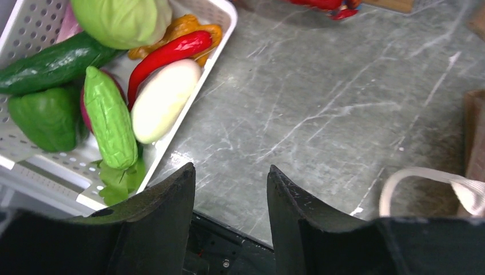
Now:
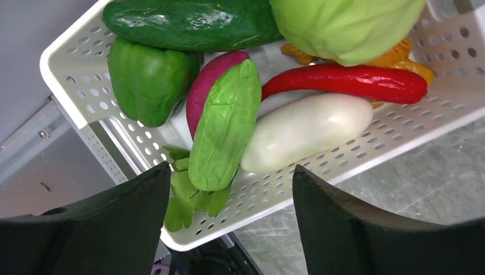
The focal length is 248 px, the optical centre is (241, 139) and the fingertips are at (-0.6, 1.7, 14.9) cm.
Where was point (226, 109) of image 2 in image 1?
[96, 102]
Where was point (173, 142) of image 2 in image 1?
[98, 158]
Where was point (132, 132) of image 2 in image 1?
[57, 160]
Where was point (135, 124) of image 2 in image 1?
[58, 155]
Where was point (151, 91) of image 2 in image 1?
[48, 119]
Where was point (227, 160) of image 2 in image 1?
[118, 135]
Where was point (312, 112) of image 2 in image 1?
[158, 81]
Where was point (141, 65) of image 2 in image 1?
[32, 105]
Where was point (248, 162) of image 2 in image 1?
[140, 134]
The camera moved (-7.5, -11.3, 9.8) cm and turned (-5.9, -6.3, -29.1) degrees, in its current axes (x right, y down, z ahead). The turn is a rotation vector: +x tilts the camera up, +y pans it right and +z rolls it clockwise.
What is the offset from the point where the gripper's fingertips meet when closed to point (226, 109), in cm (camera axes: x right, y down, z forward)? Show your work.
Same point in image 1: (96, 102)
Lens distortion: small
With the camera's turn undone = (96, 102) rotated by (5.9, 6.3, 29.1) degrees = (166, 20)
Shift in y = 20 - 109 = -89 px
Pixels from centre = 20 - 139 = -119 px
Depth = (focal length * move down - pixels from centre * move ahead) / shift = (248 * (-11.3) - (-119) * 9.8) / (-89) = (-2802.4 - (-1166.2)) / (-89) = -1636.2 / (-89) = 18.4 cm
Right of the camera = (x - centre x) * depth / focal length = (226 - 241) * 18.4 / 248 = -1.1 cm
Down from the camera = (y - centre y) * depth / focal length = (109 - 139) * 18.4 / 248 = -2.2 cm
From the fingertips = (right, down, depth) - fingertips = (-1.1, -2.2, 18.4) - (-0.6, 1.7, 14.9) = (-0.5, -3.9, 3.5) cm
Between the fingers? no
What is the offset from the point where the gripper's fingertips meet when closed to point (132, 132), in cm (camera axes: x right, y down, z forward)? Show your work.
Same point in image 1: (57, 160)
Lens distortion: small
With the camera's turn undone = (57, 160) rotated by (5.9, 6.3, 29.1) degrees = (111, 54)
Shift in y = 54 - 132 = -78 px
Pixels from centre = 54 - 139 = -85 px
Depth = (focal length * move down - pixels from centre * move ahead) / shift = (248 * (-11.3) - (-85) * 9.8) / (-78) = (-2802.4 - (-833)) / (-78) = -1969.4 / (-78) = 25.2 cm
Right of the camera ~ -11.3 cm
Down from the camera ~ -0.7 cm
From the fingertips = (right, down, depth) - fingertips = (-11.3, -0.7, 25.2) - (-0.6, 1.7, 14.9) = (-10.7, -2.4, 10.3) cm
Between the fingers? no
